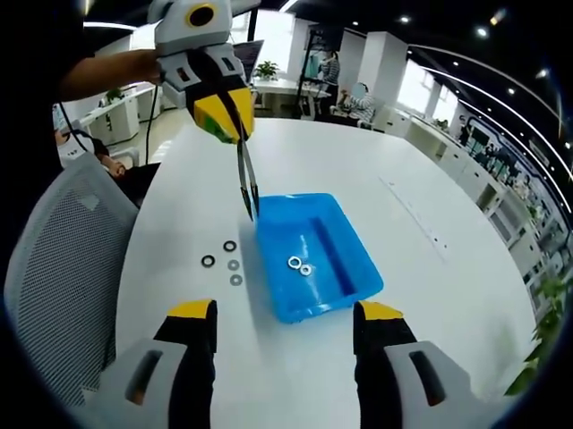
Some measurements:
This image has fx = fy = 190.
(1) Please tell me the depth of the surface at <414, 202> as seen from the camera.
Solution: ~16.6 inches.
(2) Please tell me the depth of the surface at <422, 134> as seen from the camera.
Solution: ~91.8 inches.
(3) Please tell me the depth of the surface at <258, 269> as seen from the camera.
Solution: ~9.5 inches.
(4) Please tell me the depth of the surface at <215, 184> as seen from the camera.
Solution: ~13.8 inches.
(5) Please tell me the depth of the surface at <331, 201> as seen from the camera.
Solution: ~11.1 inches.
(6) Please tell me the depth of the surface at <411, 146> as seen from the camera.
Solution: ~34.3 inches.
